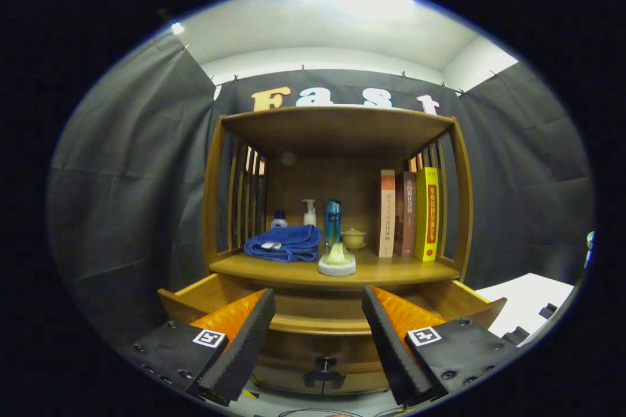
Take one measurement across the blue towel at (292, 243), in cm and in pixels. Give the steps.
Real span ≈ 20.7 cm
Edges: (244, 246), (319, 242)
Apparent span = √((319 − 244)² + (246 − 242)²) = 75 px
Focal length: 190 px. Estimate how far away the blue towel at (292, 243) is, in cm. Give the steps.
Depth = focal length × real span ÷ apparent span = 190 × 20.7 ÷ 75 = 52.4 cm
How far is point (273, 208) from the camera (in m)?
0.746
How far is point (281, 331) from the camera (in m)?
0.201
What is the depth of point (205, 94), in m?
1.050
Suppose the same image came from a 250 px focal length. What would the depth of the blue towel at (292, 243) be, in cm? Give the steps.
Depth = focal length × real span ÷ apparent span = 250 × 20.7 ÷ 75 = 69.0 cm
